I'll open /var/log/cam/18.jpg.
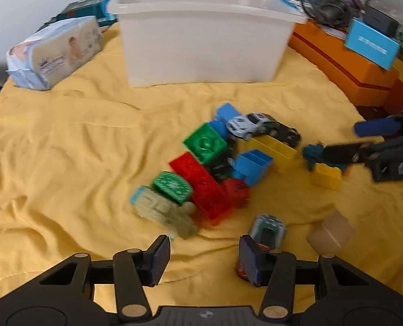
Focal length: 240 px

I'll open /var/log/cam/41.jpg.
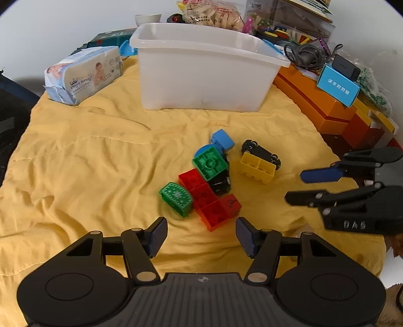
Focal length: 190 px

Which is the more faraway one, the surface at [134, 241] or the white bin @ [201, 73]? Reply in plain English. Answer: Probably the white bin @ [201, 73].
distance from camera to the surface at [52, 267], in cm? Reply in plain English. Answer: I'd say 5.1 centimeters.
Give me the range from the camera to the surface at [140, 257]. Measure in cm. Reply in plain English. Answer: 7.2 centimeters from the camera.
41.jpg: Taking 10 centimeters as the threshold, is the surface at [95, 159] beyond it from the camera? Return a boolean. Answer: true
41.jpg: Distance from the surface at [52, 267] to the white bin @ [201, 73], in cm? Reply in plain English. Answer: approx 31.4 centimeters
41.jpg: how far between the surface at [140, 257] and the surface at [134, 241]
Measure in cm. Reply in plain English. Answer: I get 1.6 centimeters.
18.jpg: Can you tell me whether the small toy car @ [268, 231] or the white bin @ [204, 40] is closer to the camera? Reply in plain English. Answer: Looks like the small toy car.
